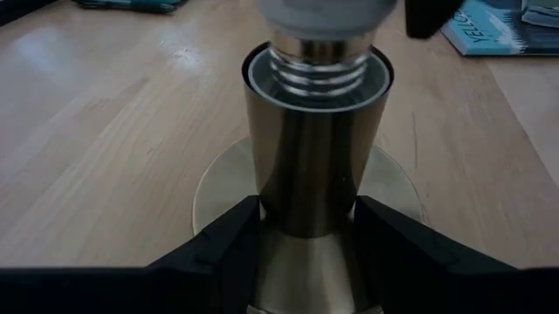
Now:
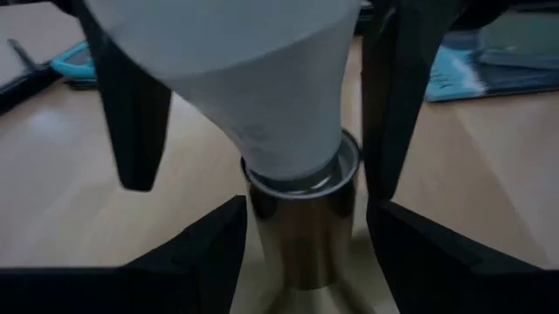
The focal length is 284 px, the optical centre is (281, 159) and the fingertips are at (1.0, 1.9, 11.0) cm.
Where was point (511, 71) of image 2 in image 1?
[553, 33]
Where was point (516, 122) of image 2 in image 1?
[551, 84]
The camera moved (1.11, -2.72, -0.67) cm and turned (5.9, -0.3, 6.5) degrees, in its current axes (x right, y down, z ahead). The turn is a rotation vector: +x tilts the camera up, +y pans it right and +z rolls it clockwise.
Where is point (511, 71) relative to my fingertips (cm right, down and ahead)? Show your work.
In image 1: (553, 33)
Lens distortion: small
Corrected for the turn = (553, 33) rotated by (-5.9, 0.3, -6.5) degrees = (530, 38)
Shift in y = 38 - 71 = -33 px
Pixels from centre = 38 - 159 = -121 px
Depth = (focal length · move down - pixels from centre · move ahead) / shift = (284 · (-2.72) - (-121) · (-0.67)) / (-33) = (-772.48 - 81.07) / (-33) = -853.55 / (-33) = 25.9 cm
Right of the camera ≈ 21.3 cm
Down from the camera ≈ -8.1 cm
From the fingertips = (right, down, depth) - fingertips = (21.3, -8.1, 25.9) - (1.0, 1.9, 11.0) = (20.3, -10.0, 14.9) cm
Between the fingers? no
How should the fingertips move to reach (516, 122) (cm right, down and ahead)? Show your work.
In image 1: (551, 84)
Lens distortion: small
Corrected for the turn = (551, 84) rotated by (-5.9, 0.3, -6.5) degrees = (538, 85)
Shift in y = 85 - 122 = -37 px
Pixels from centre = 85 - 159 = -74 px
Depth = (focal length · move down - pixels from centre · move ahead) / shift = (284 · (-2.72) - (-74) · (-0.67)) / (-37) = (-772.48 - 49.58) / (-37) = -822.06 / (-37) = 22.2 cm
Right of the camera ≈ 18.7 cm
Down from the camera ≈ -2.9 cm
From the fingertips = (right, down, depth) - fingertips = (18.7, -2.9, 22.2) - (1.0, 1.9, 11.0) = (17.7, -4.8, 11.2) cm
Between the fingers? no
